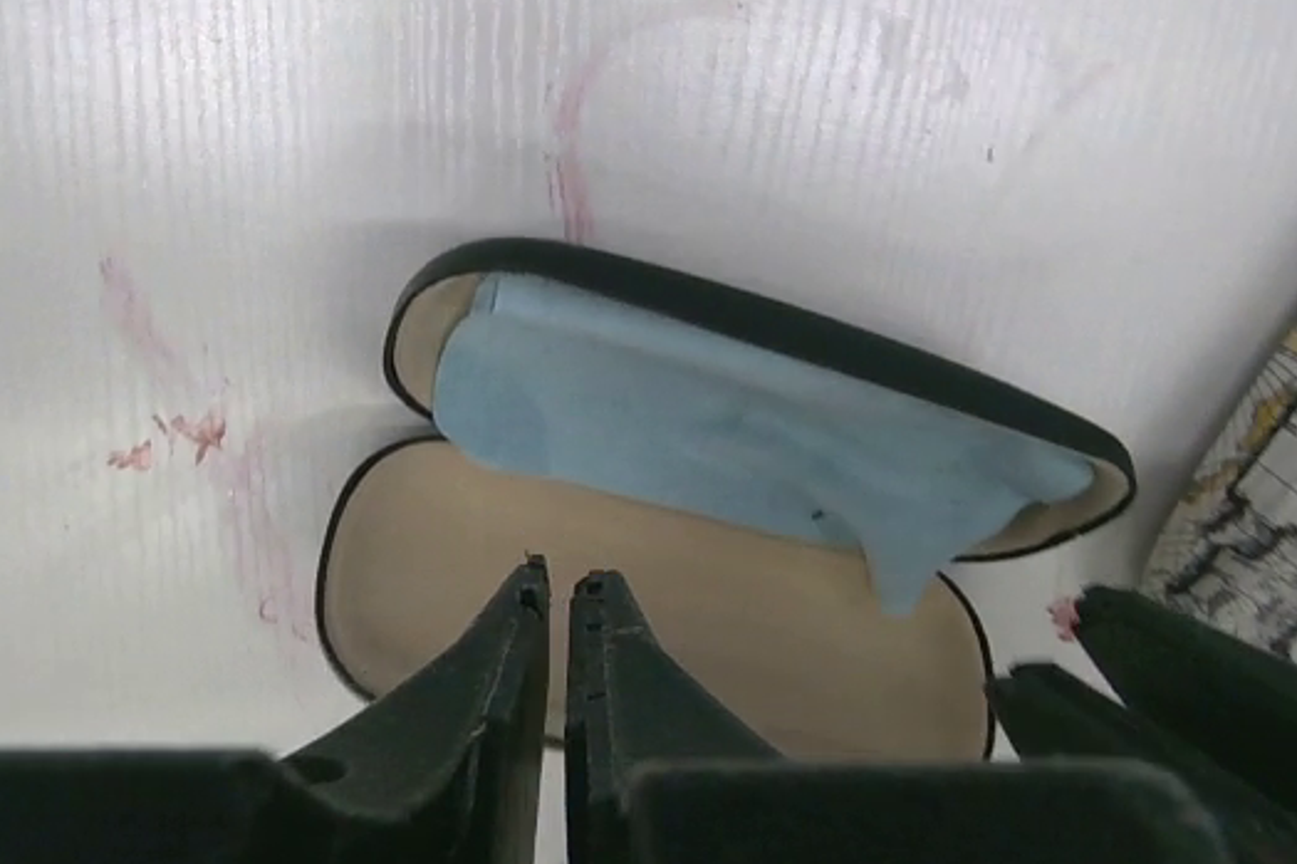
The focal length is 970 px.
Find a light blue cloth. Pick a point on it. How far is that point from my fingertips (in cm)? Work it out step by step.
Where the fingertips would meet: at (568, 589), depth ≈ 14.9 cm
Light blue cloth: at (580, 387), depth ≈ 21.0 cm
Ahead = object depth - fingertip depth = 21.0 - 14.9 = 6.1 cm
Right of the fingertips ≈ 0.0 cm
Down from the fingertips ≈ -3.6 cm
Straight-line distance = sqrt(ahead^2 + right^2 + down^2) = sqrt(6.1^2 + 0.0^2 + (-3.6)^2) = 7.1 cm
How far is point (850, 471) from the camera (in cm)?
21.8
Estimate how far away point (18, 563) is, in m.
0.209
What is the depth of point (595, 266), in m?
0.169
